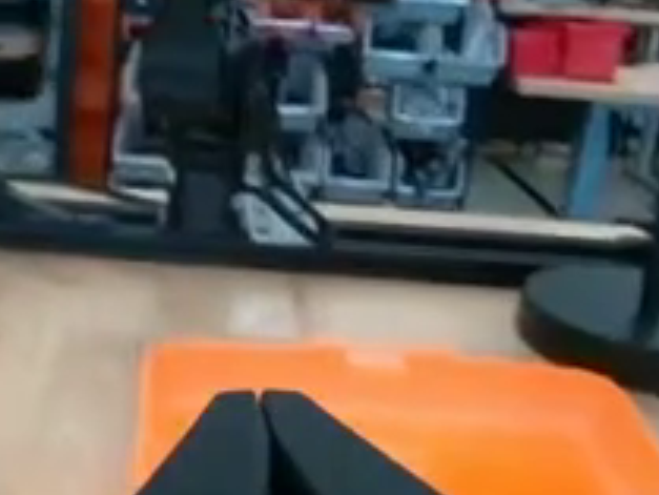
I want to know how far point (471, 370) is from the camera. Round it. around 49 centimetres
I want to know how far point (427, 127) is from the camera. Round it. around 236 centimetres
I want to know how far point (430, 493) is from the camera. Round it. around 8 centimetres
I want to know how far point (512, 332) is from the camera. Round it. around 67 centimetres
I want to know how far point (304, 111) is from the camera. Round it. around 236 centimetres
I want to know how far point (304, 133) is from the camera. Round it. around 238 centimetres
